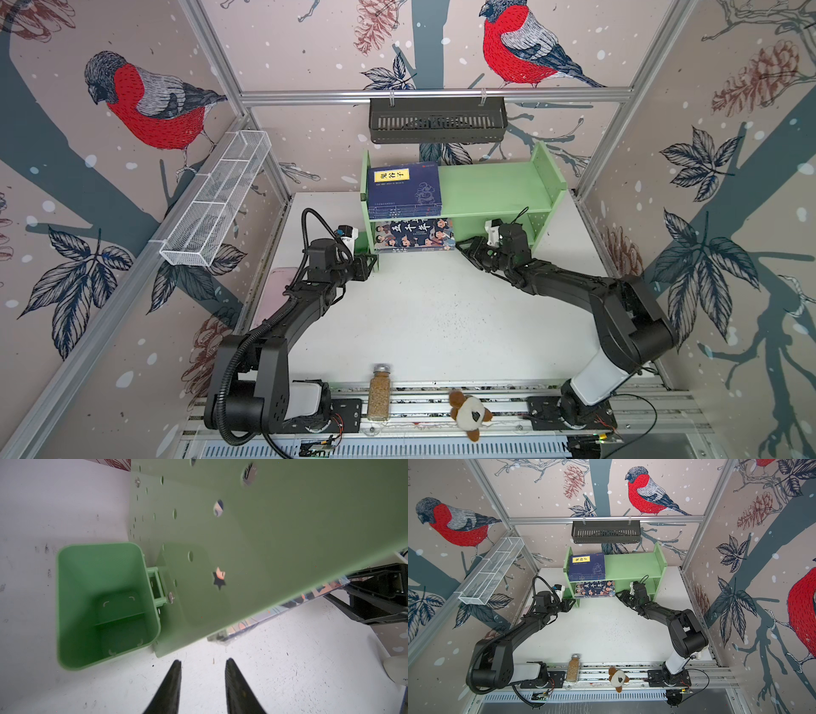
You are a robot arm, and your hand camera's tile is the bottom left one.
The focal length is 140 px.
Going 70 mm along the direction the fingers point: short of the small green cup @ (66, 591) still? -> no
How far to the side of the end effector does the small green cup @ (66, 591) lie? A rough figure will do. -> left 10 cm
